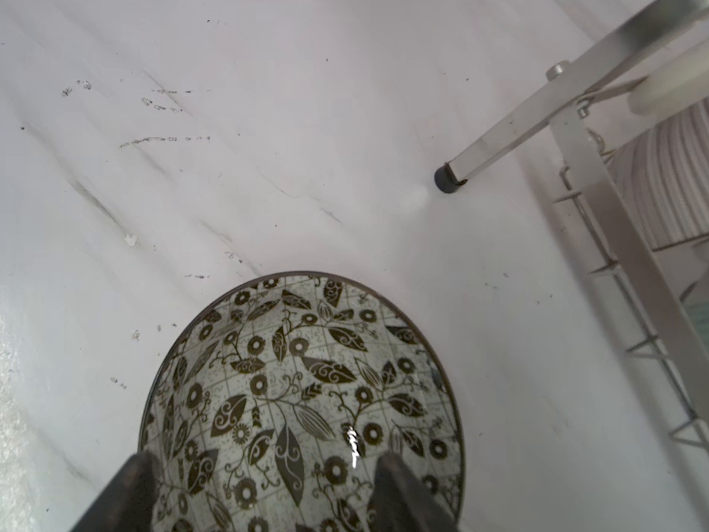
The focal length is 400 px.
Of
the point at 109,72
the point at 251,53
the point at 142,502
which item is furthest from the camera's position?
the point at 251,53

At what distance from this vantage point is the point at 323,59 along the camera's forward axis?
0.25m

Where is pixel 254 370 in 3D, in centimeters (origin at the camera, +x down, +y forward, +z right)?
(4.6, 18.5, -4.8)

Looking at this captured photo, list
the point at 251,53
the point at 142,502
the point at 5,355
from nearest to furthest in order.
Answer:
the point at 142,502
the point at 5,355
the point at 251,53

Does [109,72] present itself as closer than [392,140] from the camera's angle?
Yes

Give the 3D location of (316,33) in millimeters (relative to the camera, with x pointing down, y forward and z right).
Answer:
(-138, 251, -25)

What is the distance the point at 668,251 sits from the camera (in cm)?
18.5

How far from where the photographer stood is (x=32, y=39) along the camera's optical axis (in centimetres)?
18.3

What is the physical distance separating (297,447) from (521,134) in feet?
0.56

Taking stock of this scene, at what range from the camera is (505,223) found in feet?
0.89

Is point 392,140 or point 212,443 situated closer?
point 212,443

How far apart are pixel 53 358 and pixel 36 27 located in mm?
171

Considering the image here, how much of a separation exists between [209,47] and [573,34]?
10.35 inches

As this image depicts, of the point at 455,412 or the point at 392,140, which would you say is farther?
the point at 392,140

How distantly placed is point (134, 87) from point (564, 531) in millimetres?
316

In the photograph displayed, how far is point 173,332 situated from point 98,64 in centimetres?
14.6

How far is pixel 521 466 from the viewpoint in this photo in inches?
9.46

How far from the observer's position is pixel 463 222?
260 millimetres

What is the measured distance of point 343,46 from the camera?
0.26 m

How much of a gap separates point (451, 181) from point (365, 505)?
0.542 ft

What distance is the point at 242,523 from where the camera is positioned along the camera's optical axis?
0.17 m

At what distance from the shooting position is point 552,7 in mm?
328

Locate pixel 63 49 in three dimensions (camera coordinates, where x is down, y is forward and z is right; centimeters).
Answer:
(-11.3, 18.8, -16.0)
